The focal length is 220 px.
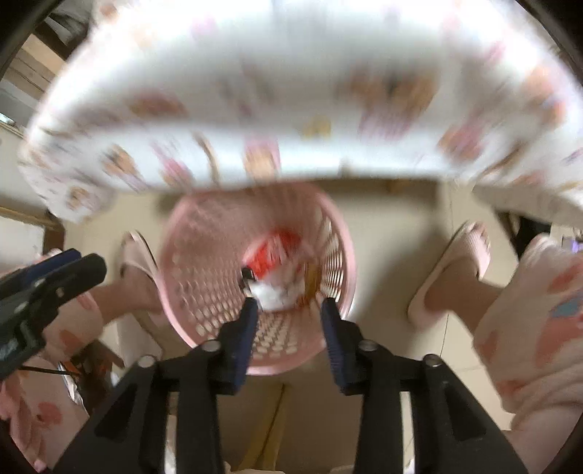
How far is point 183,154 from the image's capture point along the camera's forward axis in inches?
4.56

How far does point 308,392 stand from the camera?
1.307 ft

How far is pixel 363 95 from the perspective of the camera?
63 mm

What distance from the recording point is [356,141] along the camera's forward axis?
9.7 cm

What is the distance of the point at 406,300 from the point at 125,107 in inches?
19.27

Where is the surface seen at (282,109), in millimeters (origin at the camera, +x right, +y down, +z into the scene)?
(-3, -56, 79)

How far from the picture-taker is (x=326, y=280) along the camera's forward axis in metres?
0.35

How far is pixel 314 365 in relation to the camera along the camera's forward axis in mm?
408

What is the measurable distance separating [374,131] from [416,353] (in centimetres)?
46.7

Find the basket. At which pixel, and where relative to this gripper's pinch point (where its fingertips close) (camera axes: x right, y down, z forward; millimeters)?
(204, 291), offset (-136, 35, 200)

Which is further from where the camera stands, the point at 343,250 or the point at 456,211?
the point at 456,211

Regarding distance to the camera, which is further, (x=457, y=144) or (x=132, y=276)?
(x=132, y=276)

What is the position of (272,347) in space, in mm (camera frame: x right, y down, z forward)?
(-22, 130, 266)

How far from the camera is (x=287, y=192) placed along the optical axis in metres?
0.28

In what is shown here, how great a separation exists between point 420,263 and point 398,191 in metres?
0.16

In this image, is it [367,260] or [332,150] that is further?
[367,260]

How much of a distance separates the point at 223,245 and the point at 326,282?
0.19 meters

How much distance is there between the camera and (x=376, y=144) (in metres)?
0.10
